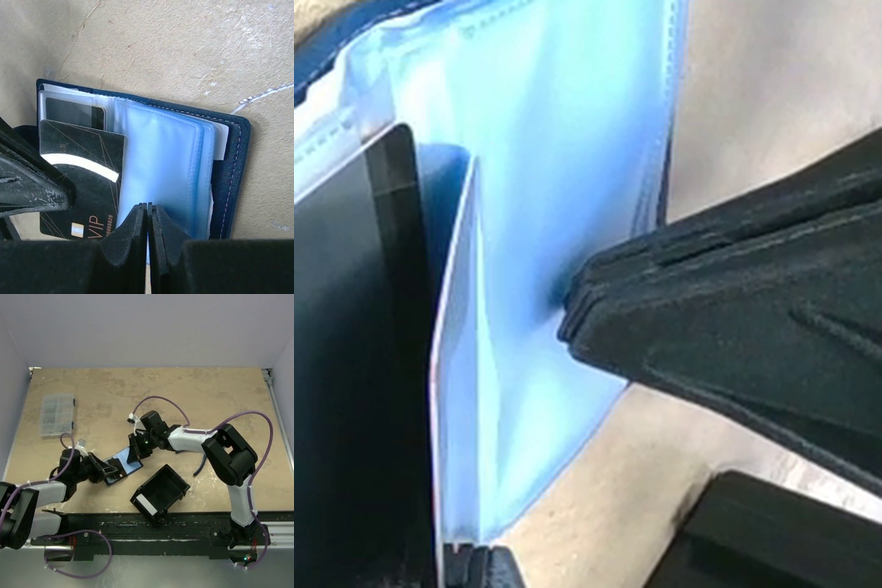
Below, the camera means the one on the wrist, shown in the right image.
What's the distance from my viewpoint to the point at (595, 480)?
24 cm
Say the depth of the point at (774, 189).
18 cm
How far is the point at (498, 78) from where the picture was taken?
16 cm
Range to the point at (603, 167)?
19 cm
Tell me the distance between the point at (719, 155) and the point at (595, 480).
8 cm
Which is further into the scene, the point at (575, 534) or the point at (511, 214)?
the point at (575, 534)
